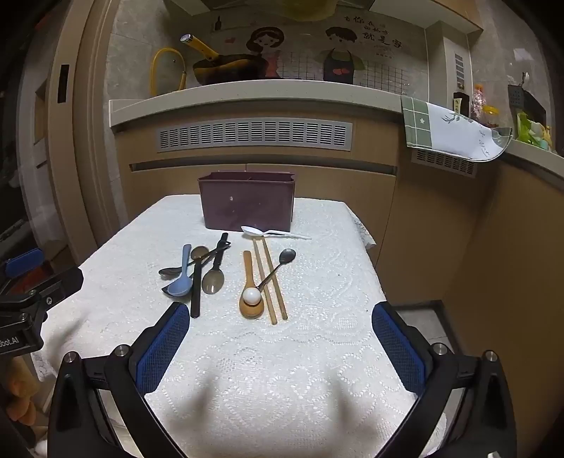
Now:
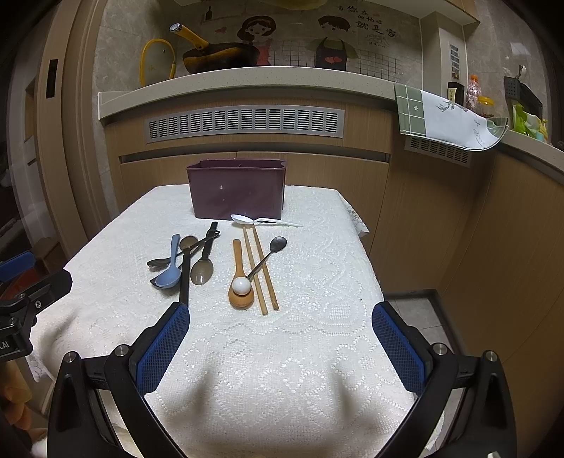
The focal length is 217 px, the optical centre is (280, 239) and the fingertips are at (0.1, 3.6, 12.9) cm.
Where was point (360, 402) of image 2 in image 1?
[365, 408]
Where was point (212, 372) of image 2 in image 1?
[222, 378]
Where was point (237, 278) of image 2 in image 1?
[247, 288]
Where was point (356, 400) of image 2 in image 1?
[361, 406]
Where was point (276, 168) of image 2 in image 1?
[286, 182]
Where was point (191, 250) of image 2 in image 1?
[203, 260]
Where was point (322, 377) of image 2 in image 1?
[328, 384]
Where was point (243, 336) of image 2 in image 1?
[253, 344]
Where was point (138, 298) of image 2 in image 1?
[149, 305]
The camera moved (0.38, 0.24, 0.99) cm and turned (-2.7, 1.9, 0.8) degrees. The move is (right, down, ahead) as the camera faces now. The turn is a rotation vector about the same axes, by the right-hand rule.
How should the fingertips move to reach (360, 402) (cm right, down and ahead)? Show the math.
Match in image 1: (365, 408)
Lens distortion: too large to triangulate
Depth by eye ≈ 13.9 cm
Right of the camera ≈ 6.9 cm
Down from the camera ≈ 14.1 cm
From the fingertips = (right, down, depth) - fingertips = (6.9, 14.1, 13.9) - (0.1, 3.6, 12.9) = (6.8, 10.5, 1.0) cm
Would closing now pinch that exact spot? no
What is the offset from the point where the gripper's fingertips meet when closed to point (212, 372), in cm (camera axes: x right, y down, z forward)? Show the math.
Match in image 1: (222, 378)
Lens distortion: too large to triangulate
Depth by eye ≈ 16.2 cm
Right of the camera ≈ -6.2 cm
Down from the camera ≈ 12.1 cm
From the fingertips = (right, down, depth) - fingertips = (-6.2, 12.1, 16.2) - (0.1, 3.6, 12.9) = (-6.3, 8.5, 3.3) cm
Would closing now pinch that exact spot? no
